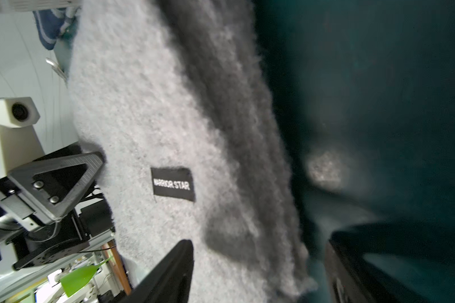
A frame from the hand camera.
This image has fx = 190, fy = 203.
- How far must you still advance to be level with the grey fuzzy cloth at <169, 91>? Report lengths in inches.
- ~0.4 in
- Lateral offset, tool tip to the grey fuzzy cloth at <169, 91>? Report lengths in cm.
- 3.5 cm to the left
